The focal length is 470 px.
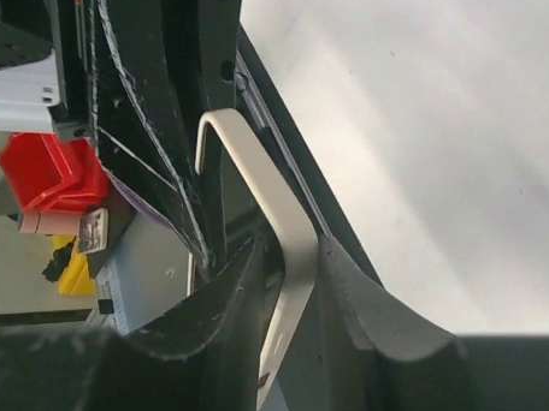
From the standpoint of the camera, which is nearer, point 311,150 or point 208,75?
point 208,75

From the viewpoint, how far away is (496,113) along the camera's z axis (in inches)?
12.43

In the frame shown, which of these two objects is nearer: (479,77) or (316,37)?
(479,77)

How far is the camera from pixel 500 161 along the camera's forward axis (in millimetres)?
312

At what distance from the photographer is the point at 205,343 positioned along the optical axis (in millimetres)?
70

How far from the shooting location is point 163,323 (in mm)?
83

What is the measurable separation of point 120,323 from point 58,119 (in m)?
0.662

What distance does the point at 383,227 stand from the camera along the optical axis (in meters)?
0.388

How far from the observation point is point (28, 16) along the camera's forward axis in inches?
10.27

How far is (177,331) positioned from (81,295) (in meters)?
2.715

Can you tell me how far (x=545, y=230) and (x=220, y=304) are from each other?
26.4cm

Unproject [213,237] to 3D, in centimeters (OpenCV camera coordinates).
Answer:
(-2.5, 1.3, 19.6)

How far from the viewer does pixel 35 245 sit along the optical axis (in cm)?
269.6

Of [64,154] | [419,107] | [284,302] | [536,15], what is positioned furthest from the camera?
[64,154]

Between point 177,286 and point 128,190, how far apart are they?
463 mm

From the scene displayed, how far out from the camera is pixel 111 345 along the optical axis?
0.123 feet

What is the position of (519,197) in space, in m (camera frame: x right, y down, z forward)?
(0.161, -0.005, 0.300)

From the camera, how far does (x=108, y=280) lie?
87.4 centimetres

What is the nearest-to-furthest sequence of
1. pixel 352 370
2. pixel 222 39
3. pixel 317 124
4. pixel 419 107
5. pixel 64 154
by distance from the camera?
pixel 352 370
pixel 222 39
pixel 419 107
pixel 317 124
pixel 64 154

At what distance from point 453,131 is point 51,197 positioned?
28.43 inches

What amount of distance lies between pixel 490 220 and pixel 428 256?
5.6 centimetres

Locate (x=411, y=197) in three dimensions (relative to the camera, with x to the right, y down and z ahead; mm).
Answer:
(108, -6, 368)
